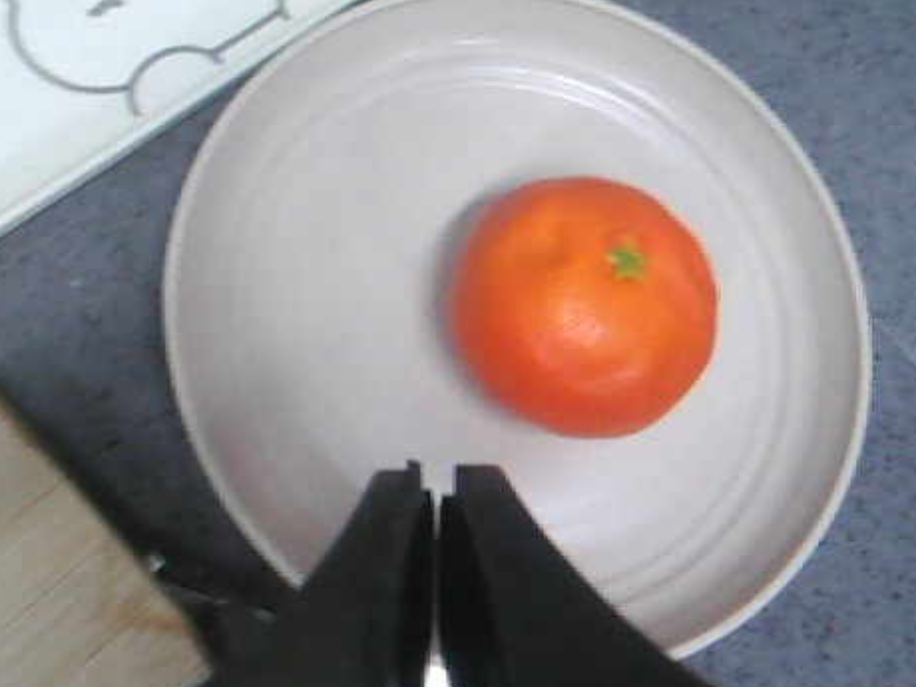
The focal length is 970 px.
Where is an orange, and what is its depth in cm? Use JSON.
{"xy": [584, 297], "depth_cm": 23.7}
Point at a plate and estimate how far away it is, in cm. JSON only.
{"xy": [337, 188], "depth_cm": 28.5}
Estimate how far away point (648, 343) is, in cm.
23.9
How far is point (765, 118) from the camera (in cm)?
29.4
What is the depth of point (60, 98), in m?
0.279
